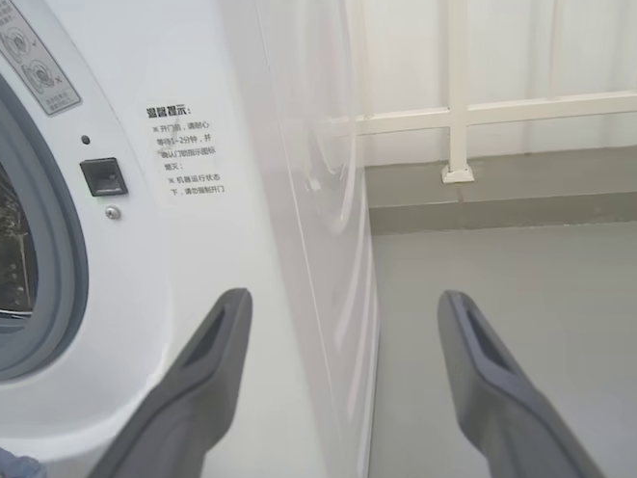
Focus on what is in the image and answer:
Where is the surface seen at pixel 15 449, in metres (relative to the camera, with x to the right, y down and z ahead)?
(-0.258, 0.180, 0.408)

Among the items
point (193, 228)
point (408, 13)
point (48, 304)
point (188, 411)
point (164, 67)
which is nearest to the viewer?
point (188, 411)

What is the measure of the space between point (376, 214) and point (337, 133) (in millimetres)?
605

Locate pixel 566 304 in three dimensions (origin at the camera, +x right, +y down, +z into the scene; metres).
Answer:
(0.422, 0.112, 0.799)

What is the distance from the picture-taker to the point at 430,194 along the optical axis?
1.06 m

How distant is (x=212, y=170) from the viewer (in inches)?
9.22

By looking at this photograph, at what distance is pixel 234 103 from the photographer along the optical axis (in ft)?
0.71

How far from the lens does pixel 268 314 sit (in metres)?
0.28

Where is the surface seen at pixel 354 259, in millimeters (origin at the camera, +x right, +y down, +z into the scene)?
(39, 23, 517)

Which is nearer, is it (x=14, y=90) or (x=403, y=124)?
(x=14, y=90)

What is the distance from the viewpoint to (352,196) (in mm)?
536

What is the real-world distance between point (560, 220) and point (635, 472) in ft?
1.97

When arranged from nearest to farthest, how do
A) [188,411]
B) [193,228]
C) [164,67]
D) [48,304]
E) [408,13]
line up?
[188,411] < [164,67] < [193,228] < [48,304] < [408,13]

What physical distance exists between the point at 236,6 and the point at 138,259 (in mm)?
161

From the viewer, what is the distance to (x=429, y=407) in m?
0.66

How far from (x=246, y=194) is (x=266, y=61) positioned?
0.07 meters

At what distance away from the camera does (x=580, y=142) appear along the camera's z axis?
1139mm

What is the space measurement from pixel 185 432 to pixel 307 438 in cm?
28.2

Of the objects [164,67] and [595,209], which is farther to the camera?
[595,209]

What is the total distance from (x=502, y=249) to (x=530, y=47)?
0.44 m

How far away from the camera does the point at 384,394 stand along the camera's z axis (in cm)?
68.7

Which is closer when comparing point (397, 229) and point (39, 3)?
point (39, 3)

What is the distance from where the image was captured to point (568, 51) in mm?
985
